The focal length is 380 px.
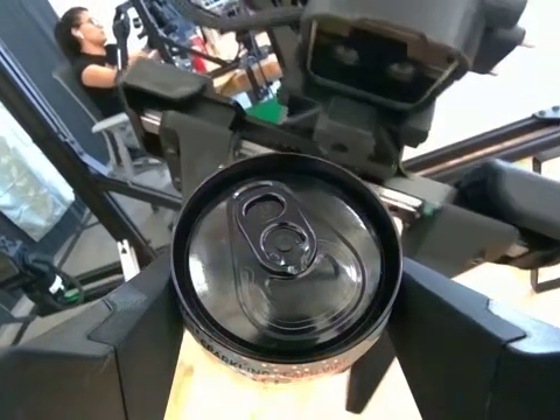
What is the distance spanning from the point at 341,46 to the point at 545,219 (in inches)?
3.60

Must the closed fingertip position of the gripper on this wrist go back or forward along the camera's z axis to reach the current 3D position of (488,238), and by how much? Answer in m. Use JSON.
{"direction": "forward", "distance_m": 0.028}

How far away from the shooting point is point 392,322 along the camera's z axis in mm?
98

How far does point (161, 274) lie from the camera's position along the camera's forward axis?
0.087 m

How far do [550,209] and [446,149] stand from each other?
0.551 metres

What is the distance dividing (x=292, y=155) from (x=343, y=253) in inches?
1.09

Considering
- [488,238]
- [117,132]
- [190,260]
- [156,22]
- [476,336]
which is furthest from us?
[117,132]

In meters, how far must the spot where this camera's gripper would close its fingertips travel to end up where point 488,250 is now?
0.076

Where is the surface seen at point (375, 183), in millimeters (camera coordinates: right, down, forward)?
(39, -11, 161)

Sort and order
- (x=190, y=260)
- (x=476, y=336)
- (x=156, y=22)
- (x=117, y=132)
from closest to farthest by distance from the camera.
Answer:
(x=476, y=336), (x=190, y=260), (x=156, y=22), (x=117, y=132)

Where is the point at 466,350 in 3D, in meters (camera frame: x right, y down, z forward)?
(0.034, 0.026, 0.071)

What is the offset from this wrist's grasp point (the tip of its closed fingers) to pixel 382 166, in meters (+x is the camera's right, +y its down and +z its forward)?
(0.037, -0.036, 0.044)

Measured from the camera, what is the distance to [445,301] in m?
0.077

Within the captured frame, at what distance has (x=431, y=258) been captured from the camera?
14.3 cm

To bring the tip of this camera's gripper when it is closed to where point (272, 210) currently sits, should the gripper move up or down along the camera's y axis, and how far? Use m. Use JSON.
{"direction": "up", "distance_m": 0.018}

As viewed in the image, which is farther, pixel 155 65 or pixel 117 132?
pixel 117 132

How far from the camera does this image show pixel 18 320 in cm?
239.3

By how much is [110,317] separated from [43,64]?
340.8 centimetres

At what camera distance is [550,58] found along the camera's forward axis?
784mm

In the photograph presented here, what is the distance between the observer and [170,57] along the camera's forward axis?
5.780ft

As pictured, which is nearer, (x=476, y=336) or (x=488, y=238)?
(x=476, y=336)

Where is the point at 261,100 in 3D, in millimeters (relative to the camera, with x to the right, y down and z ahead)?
(-80, -464, 1617)

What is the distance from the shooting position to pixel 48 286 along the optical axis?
71.5cm

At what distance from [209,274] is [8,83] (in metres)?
0.527

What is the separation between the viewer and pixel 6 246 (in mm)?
622

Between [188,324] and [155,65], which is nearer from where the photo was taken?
[188,324]
